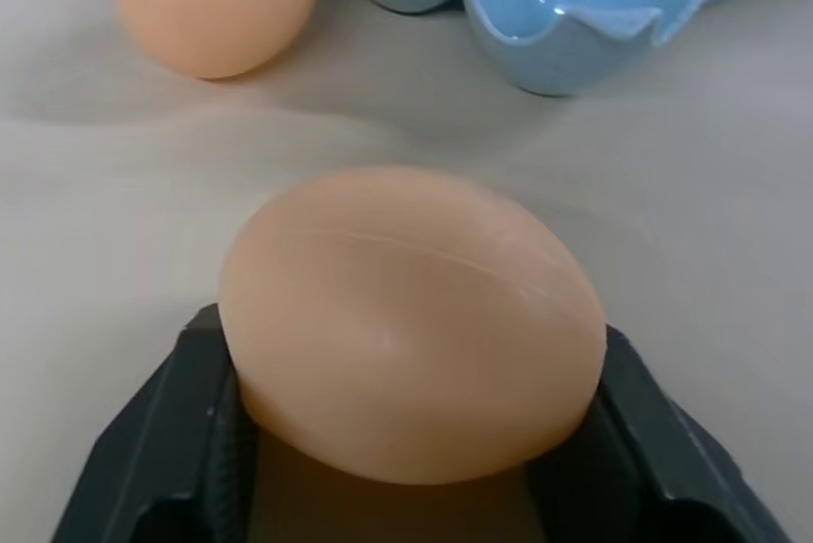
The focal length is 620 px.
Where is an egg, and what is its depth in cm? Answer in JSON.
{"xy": [414, 327], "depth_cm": 6.6}
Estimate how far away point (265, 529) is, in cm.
7.7
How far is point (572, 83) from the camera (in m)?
0.13
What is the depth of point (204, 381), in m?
0.07
